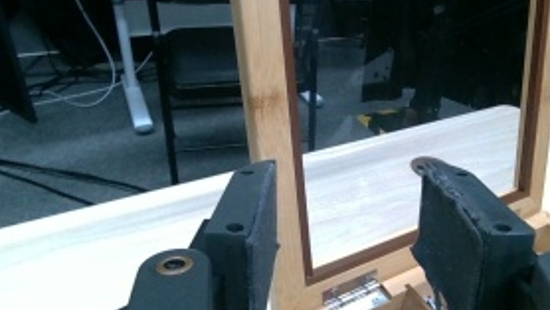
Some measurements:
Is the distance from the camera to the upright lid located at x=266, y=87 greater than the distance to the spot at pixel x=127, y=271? Nope.
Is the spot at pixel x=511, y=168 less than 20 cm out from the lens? Nope.
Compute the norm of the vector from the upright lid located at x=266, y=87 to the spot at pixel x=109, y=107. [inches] Estimated: 70.1 in.
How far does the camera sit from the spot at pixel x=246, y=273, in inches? Somewhere near 3.0 in.
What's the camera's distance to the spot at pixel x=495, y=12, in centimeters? About 25.4 cm from the camera.
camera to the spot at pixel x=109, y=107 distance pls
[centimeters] Roughly 183.7 cm from the viewpoint.
